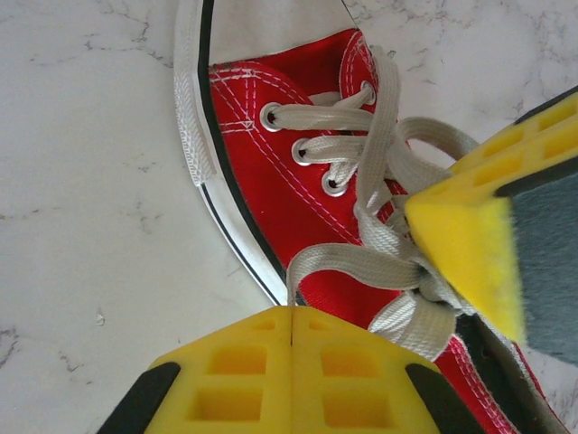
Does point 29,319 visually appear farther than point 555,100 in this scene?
Yes

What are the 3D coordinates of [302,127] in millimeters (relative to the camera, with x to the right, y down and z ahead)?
(5, -31, 123)

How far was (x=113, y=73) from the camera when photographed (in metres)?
0.136

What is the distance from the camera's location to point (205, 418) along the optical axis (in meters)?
0.061

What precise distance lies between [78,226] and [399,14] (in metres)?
0.218

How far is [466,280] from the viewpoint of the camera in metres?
0.080

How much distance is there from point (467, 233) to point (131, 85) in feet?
0.430

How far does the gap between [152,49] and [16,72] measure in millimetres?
49

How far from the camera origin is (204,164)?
0.123 meters

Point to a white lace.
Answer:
[352,265]

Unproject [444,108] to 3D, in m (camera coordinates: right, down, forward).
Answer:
(0.101, -0.068, 0.226)

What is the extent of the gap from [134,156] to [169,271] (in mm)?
46

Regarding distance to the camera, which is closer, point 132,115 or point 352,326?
point 352,326

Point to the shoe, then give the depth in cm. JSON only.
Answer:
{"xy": [280, 145], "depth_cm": 12.5}

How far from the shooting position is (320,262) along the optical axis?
0.103 meters

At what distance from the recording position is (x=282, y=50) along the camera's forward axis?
123mm

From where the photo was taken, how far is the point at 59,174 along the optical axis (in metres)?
0.122

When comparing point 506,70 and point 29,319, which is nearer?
point 29,319

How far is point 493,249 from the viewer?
6.7cm
